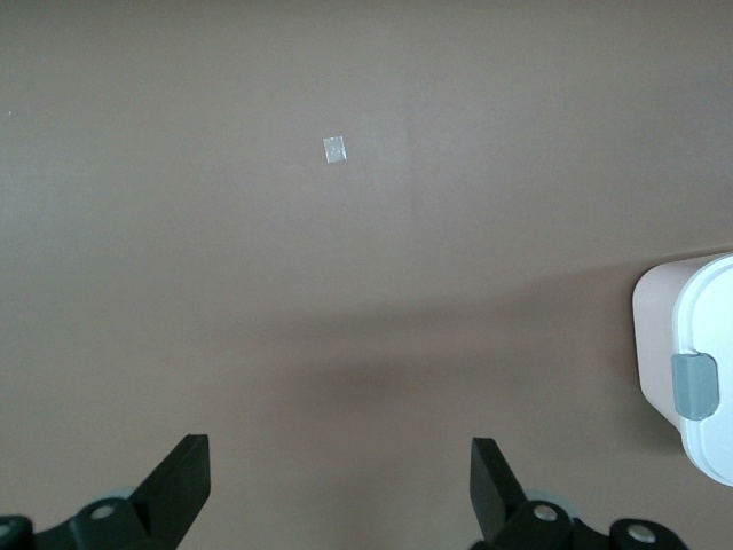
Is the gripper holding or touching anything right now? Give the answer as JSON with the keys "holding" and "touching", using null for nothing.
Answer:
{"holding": null, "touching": null}
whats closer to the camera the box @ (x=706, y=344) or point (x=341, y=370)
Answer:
the box @ (x=706, y=344)
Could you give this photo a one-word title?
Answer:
Tabletop
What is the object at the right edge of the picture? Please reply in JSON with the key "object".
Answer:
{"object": "white container with a lid and a grey-blue latch"}
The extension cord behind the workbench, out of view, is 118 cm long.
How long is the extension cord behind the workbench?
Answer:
The extension cord is 118 cm long.
